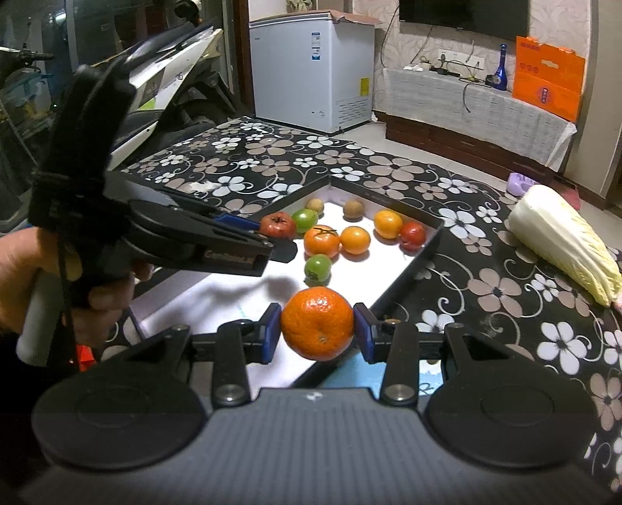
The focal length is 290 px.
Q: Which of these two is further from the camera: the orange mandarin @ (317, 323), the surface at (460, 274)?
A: Between the orange mandarin @ (317, 323) and the surface at (460, 274), the greater distance from the camera belongs to the surface at (460, 274).
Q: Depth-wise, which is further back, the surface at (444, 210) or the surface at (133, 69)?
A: Of the surface at (444, 210) and the surface at (133, 69), the one farther from the camera is the surface at (133, 69).
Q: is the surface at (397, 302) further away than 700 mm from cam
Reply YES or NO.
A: NO.
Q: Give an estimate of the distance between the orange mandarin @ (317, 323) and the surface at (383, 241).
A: Measured in 3D, the distance from the orange mandarin @ (317, 323) to the surface at (383, 241) is 226 mm.
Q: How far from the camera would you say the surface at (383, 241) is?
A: Measured from the camera, the surface at (383, 241) is 339 mm away.
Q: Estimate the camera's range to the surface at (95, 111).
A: Looking through the camera, the surface at (95, 111) is about 84 mm away.
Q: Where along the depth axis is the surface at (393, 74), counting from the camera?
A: Measured from the camera, the surface at (393, 74) is 1561 mm away.
